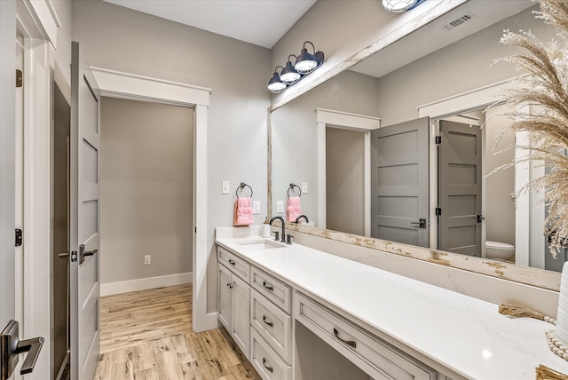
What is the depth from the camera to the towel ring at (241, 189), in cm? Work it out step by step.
Edge pixels: (235, 192), (253, 192)
Actual size across the view ≈ 17.2 cm
Apparent size = 253 - 235 = 18 px
Focal length ≈ 290 px
Depth = focal length * actual size / apparent size = 290 * 17.2 / 18 = 277.1 cm
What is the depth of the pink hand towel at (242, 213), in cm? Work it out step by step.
Edge pixels: (243, 197), (243, 226)
Actual size across the view ≈ 27.8 cm
Apparent size = 226 - 197 = 29 px
Depth = focal length * actual size / apparent size = 290 * 27.8 / 29 = 278.0 cm
